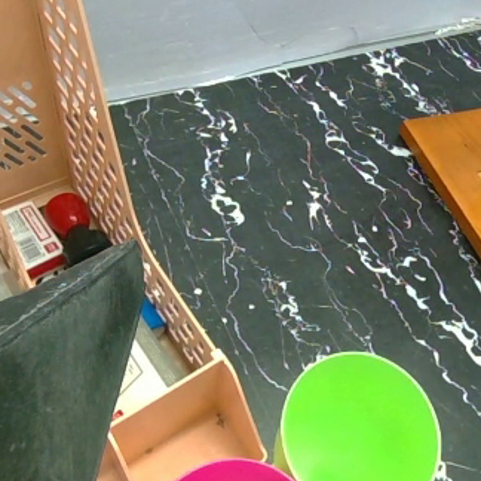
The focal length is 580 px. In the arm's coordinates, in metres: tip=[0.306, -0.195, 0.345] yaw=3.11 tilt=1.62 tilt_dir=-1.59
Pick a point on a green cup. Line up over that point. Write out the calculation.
Green cup: at (360, 431)
Going straight down, the gripper lands at: (242, 471)
Error right in the image ≈ 0.063 m
Error up in the image ≈ 0.031 m
Image right, in the arm's axes = (cos(yaw), sin(yaw)) = (cos(3.11), sin(3.11)) = (-1.000, 0.032)
Image up, in the arm's axes = (-sin(yaw), cos(yaw)) = (-0.032, -1.000)
Move = error right * image right + error up * image up = 0.063 * (-1.000, 0.032) + 0.031 * (-0.032, -1.000) = (-0.064, -0.029) m
Goal = tip + move = (0.306, -0.195) + (-0.064, -0.029) = (0.242, -0.224) m
Length of the move = sqrt((-0.064)^2 + (-0.029)^2) = 0.070 m
Lined up before the move (within 0.02 m)? 0.070 >= 0.02, so no
